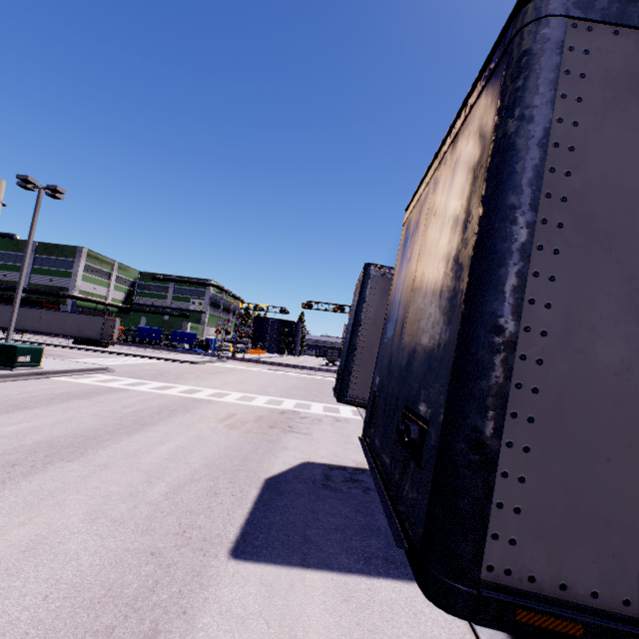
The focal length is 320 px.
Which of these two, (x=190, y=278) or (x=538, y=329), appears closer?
(x=538, y=329)

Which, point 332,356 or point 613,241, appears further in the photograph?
point 332,356

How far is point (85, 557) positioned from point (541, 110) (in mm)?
5780

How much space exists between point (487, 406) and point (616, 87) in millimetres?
1557

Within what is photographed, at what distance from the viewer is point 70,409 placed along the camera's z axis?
32.6 feet

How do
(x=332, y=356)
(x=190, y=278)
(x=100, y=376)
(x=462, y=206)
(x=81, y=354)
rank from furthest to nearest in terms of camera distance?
(x=190, y=278), (x=332, y=356), (x=81, y=354), (x=100, y=376), (x=462, y=206)

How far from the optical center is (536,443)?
1296 millimetres

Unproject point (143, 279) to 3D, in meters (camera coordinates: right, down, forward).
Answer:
(-37.75, -8.66, 68.44)

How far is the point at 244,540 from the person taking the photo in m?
4.44

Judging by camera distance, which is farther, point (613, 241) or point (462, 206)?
point (462, 206)

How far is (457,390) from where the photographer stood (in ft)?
4.63

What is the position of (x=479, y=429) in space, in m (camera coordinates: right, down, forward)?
(0.66, 0.45, 1.31)

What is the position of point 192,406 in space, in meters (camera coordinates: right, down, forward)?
(-4.96, 3.40, 12.45)

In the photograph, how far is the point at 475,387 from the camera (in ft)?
4.43

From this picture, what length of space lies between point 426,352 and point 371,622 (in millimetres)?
3267

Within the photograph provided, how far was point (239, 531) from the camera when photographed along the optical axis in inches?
183

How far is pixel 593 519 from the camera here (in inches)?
49.6

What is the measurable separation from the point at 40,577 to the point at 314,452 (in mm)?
6037

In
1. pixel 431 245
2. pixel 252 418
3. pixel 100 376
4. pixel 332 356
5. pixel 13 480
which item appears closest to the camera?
pixel 431 245

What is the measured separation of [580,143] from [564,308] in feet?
2.46

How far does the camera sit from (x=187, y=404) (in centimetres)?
1270

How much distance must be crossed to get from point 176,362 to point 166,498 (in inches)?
1089

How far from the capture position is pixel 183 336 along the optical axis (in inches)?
2007
